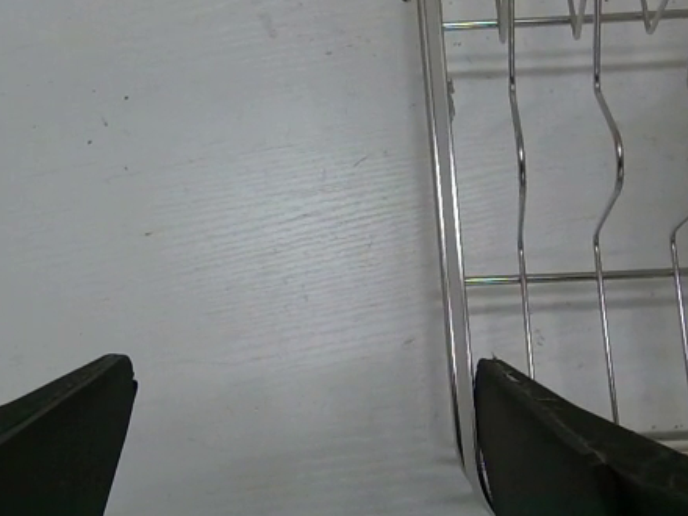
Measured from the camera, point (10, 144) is 28.0 centimeters away.
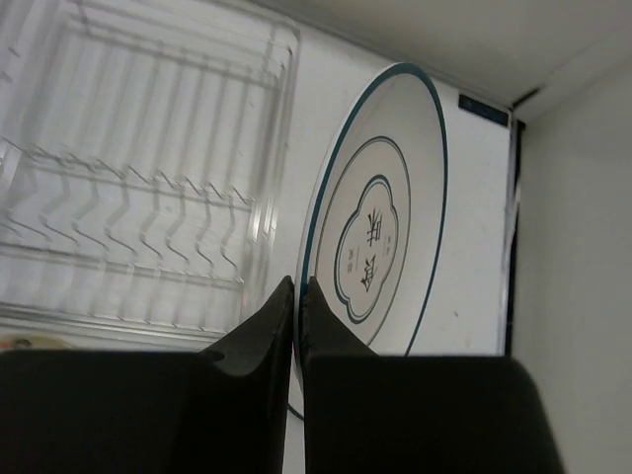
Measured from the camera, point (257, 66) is 57.4 centimeters away.
